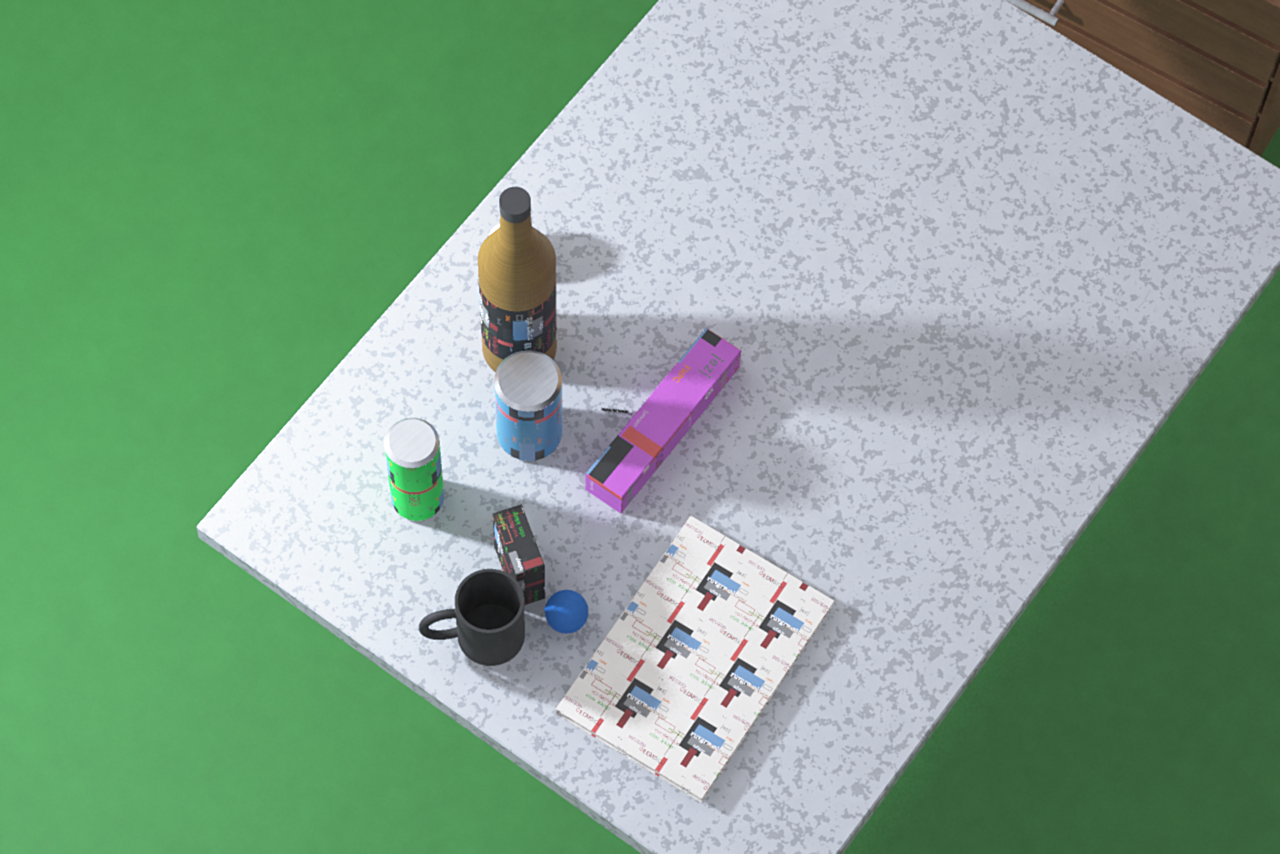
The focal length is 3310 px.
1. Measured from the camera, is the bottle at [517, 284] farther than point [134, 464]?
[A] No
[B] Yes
[A]
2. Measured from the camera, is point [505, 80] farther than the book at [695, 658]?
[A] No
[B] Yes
[B]
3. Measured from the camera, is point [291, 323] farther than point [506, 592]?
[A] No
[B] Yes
[B]
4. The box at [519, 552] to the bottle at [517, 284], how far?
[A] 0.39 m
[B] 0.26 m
[B]
